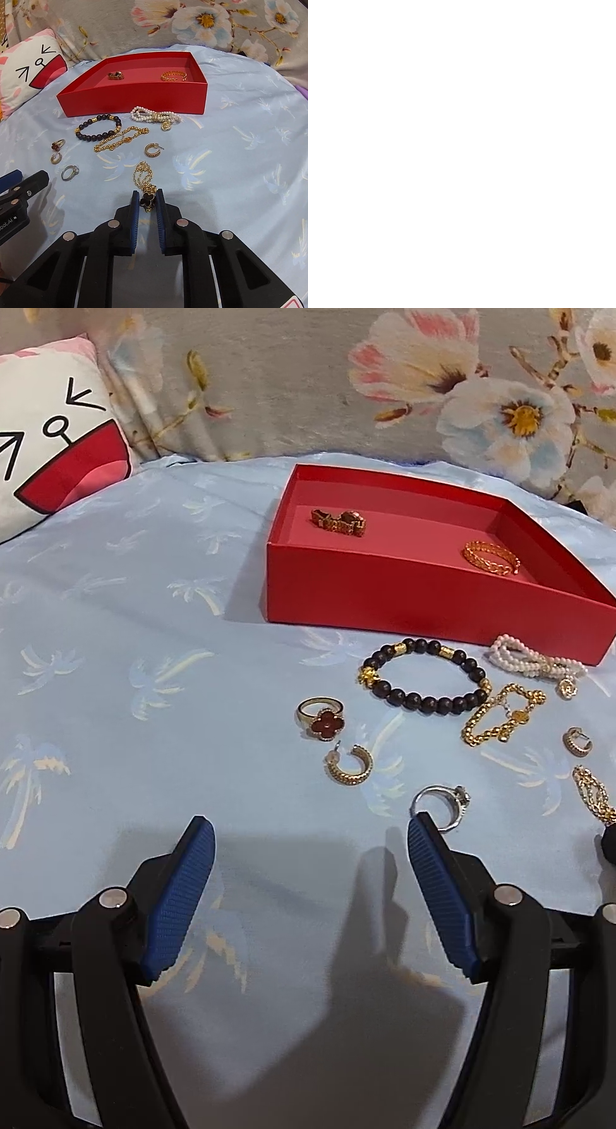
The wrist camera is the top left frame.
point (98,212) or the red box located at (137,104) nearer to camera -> point (98,212)
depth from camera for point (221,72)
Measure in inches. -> approx. 12.4 in
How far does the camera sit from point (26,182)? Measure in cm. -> approx. 9.5 cm
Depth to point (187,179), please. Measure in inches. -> approx. 5.3 in
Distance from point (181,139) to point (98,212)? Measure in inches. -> approx. 4.8 in
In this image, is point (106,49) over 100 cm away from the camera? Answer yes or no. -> no
